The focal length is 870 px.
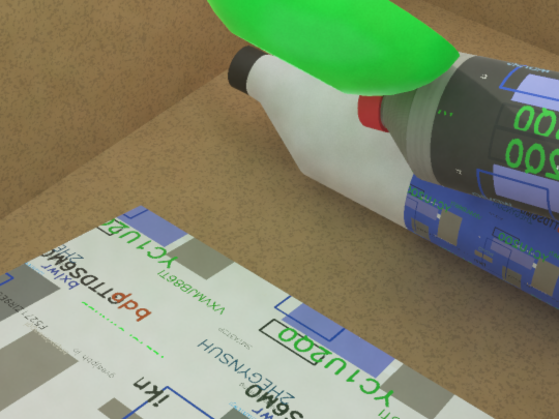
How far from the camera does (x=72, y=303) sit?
38.8 centimetres

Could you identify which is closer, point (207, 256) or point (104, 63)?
point (207, 256)

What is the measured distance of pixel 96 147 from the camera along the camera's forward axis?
578 millimetres

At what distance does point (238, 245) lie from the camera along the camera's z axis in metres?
0.525

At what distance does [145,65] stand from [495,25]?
0.973ft

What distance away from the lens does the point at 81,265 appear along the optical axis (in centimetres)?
41.1

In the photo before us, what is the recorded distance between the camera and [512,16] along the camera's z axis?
688 mm

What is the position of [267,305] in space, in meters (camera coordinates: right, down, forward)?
(-0.005, 0.045, 0.407)

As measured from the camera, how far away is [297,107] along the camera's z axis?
517 millimetres

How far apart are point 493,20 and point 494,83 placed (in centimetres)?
32.9

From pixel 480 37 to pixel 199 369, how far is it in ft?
1.430

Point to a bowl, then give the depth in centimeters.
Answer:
(311,11), 33.4 centimeters

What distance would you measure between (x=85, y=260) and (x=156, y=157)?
178 millimetres

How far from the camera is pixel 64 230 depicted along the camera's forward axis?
1.747 ft

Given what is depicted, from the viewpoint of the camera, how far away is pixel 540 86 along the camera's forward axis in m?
0.386

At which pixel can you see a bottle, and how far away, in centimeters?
(522, 138), 38.1 centimeters

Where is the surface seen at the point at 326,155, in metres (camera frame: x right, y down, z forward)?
(0.028, -0.031, 0.510)
